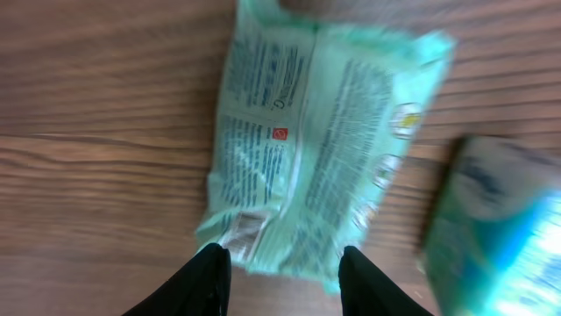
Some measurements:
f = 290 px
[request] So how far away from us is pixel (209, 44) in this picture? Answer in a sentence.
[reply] Measured from the camera, pixel (209, 44) is 12.0 cm away.
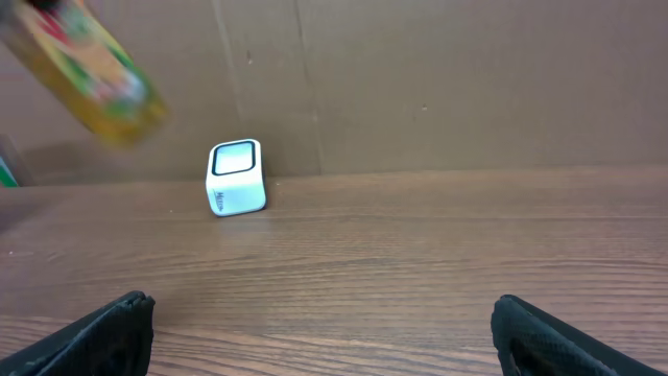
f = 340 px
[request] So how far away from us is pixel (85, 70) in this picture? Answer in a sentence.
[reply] Measured from the camera, pixel (85, 70) is 23.4 cm away.
